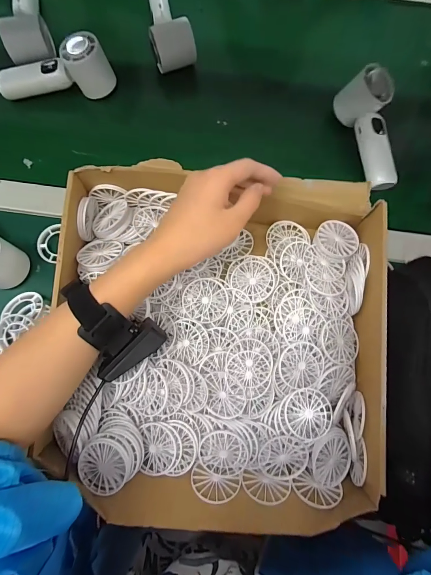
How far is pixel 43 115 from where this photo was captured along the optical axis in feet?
1.60

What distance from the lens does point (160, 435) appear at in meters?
0.32

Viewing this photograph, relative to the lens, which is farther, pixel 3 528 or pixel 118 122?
pixel 118 122

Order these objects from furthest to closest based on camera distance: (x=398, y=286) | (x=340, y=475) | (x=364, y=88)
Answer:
(x=364, y=88), (x=398, y=286), (x=340, y=475)

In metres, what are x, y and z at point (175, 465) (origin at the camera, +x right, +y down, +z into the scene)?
(-0.041, 0.182, 0.310)

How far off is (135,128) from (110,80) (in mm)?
93

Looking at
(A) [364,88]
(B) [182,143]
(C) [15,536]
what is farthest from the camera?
(B) [182,143]

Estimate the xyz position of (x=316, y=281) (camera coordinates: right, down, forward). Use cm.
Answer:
(11.8, -0.7, 35.7)

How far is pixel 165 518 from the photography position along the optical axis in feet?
0.93

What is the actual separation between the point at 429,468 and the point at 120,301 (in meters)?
0.30

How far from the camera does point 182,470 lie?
1.023ft

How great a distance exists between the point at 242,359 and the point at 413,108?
69.6 centimetres

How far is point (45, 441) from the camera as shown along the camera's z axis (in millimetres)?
293

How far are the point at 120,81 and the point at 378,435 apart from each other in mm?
575

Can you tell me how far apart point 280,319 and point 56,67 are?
0.45 metres

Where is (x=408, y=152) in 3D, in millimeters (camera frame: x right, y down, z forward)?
(440, -307, 703)

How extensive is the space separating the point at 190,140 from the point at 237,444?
55.6cm

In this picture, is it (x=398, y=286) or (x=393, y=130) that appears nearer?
(x=398, y=286)

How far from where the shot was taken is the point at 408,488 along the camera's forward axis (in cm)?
27.4

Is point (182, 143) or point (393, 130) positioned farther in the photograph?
point (393, 130)

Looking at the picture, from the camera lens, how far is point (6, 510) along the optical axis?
0.18 metres

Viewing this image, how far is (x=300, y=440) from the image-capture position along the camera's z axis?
309mm

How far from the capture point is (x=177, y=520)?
0.924ft
